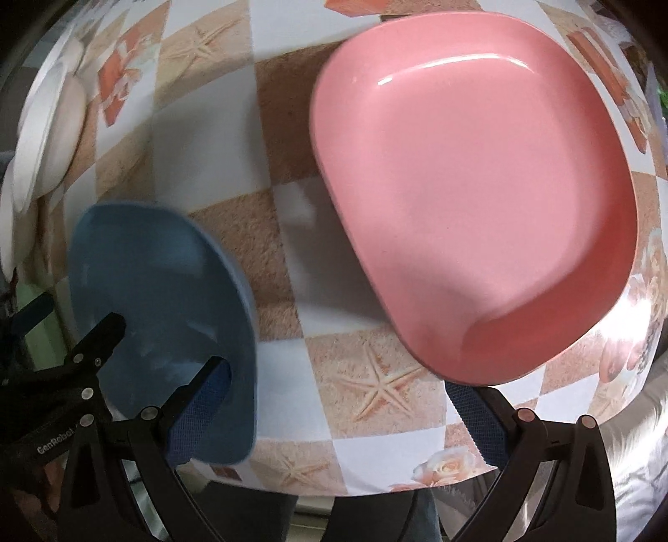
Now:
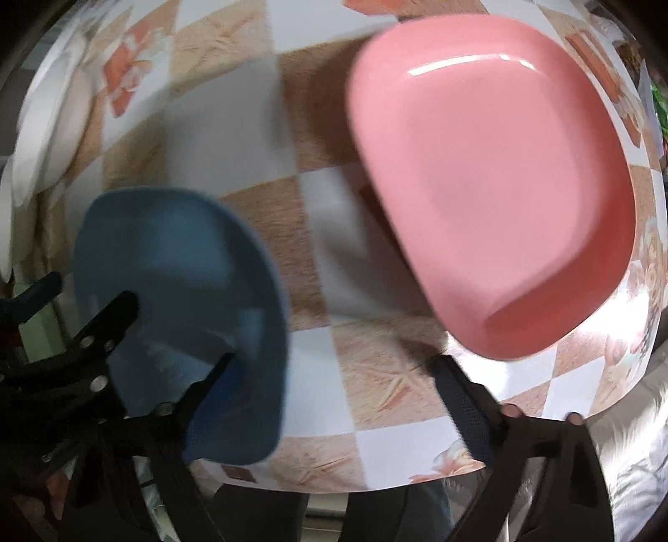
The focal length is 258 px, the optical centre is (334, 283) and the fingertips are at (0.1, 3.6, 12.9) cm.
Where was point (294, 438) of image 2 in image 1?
[273, 442]
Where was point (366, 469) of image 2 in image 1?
[345, 476]
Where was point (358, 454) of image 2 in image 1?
[336, 461]
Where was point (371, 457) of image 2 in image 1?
[350, 465]
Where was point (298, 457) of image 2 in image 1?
[278, 461]
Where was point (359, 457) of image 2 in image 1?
[337, 464]
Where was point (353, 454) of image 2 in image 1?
[332, 460]
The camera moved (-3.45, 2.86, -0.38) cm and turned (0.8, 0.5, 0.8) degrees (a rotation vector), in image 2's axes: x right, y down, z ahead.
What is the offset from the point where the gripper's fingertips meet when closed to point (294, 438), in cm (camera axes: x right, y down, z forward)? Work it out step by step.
In image 1: (273, 442)
Lens distortion: too large to triangulate
Depth by eye ≈ 13.7 cm
Right of the camera ≈ -2.5 cm
Down from the camera ≈ 9.6 cm
From the fingertips = (right, down, depth) − fingertips = (-2.5, 9.6, 13.7) − (0.1, 3.6, 12.9) = (-2.6, 6.0, 0.8) cm
Between the fingers? no
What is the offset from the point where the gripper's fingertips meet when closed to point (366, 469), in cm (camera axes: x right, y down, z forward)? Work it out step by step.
In image 1: (345, 476)
Lens distortion: too large to triangulate
Depth by eye ≈ 13.9 cm
Right of the camera ≈ 2.1 cm
Down from the camera ≈ 12.5 cm
From the fingertips = (right, down, depth) − fingertips = (2.1, 12.5, 13.9) − (0.1, 3.6, 12.9) = (2.0, 8.9, 1.0) cm
Between the fingers? no
